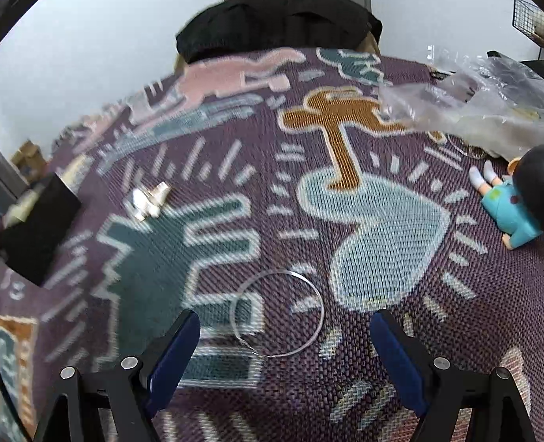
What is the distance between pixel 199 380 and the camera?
10.5cm

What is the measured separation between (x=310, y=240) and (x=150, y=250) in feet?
0.38

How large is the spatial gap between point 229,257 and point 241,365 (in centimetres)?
6.6

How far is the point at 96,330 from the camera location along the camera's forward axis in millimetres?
131

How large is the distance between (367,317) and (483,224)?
0.12 m

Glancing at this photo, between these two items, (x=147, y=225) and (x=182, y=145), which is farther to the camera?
(x=182, y=145)

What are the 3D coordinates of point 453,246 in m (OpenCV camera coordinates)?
(0.119, 0.013, 0.127)

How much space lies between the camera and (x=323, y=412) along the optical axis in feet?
0.28

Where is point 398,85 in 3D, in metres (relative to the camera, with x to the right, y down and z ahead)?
(0.176, -0.202, 0.277)

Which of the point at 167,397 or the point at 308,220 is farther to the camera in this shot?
the point at 308,220

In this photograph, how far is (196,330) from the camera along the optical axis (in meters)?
0.10

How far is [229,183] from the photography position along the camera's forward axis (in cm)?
19.1

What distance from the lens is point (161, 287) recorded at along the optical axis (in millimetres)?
145

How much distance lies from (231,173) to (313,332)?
0.458ft

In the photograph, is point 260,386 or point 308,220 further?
point 308,220

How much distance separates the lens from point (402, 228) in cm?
14.2

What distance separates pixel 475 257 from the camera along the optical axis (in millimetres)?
119

